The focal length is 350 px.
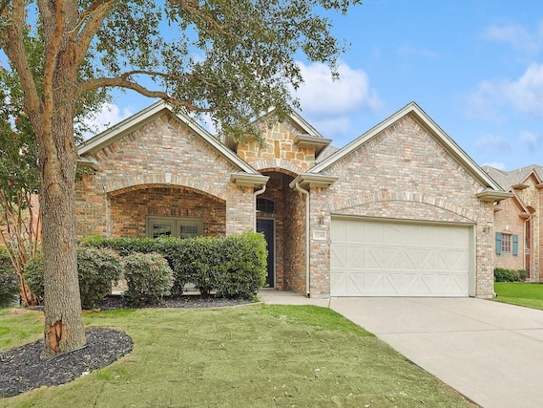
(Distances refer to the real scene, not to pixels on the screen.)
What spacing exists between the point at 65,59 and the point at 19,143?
13.6ft

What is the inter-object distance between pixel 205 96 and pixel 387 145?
662 centimetres

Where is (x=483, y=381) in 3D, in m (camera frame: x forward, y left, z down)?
(4.06, -2.53, 2.12)

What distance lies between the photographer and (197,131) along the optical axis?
399 inches

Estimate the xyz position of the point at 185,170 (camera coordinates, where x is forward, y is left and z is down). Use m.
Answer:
(10.10, 2.48, -0.97)

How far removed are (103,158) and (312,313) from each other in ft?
22.6

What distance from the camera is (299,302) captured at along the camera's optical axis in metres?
9.15

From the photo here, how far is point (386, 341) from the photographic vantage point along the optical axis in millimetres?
5553

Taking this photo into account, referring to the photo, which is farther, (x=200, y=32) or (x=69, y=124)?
(x=200, y=32)

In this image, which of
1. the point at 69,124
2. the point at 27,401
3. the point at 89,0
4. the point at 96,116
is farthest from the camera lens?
the point at 96,116

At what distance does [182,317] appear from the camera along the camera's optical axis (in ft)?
22.0

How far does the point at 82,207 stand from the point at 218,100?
5168 mm

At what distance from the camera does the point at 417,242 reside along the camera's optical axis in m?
11.1

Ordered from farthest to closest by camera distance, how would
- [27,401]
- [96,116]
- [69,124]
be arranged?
[96,116]
[69,124]
[27,401]

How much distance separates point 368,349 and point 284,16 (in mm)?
5735

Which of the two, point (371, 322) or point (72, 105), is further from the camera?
point (371, 322)

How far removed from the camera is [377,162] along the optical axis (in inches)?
432

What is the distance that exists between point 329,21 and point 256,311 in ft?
19.2

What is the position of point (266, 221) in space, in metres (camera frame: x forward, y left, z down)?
(13.14, 0.17, 0.65)

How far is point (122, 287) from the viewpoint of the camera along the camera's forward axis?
970cm

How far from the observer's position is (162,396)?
11.6ft

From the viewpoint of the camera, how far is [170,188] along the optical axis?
1167 cm
